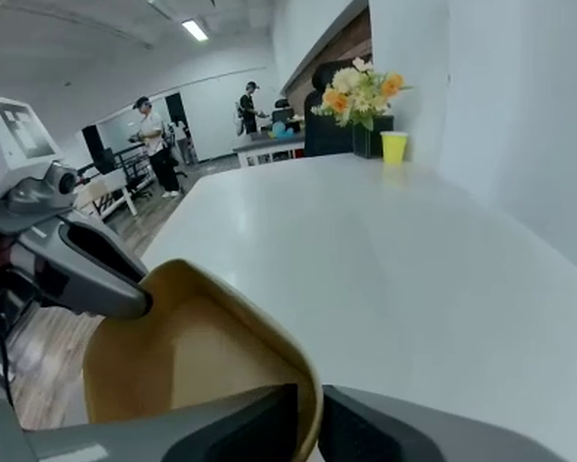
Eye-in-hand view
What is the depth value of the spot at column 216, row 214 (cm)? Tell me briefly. About 40.9 cm from the camera.
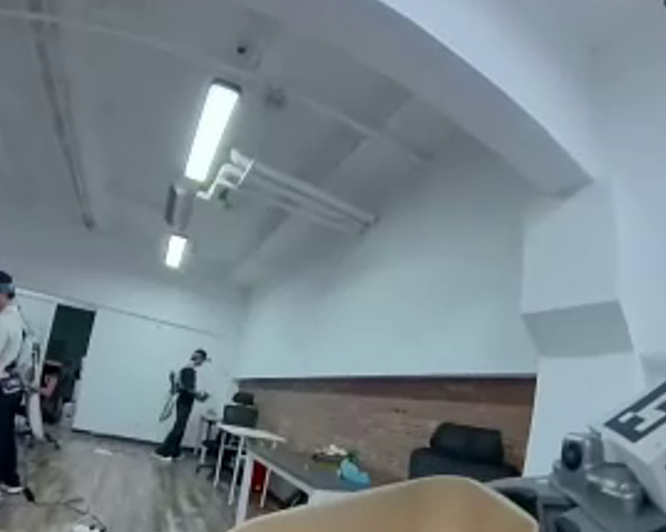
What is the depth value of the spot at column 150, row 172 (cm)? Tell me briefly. About 417.5 cm from the camera.
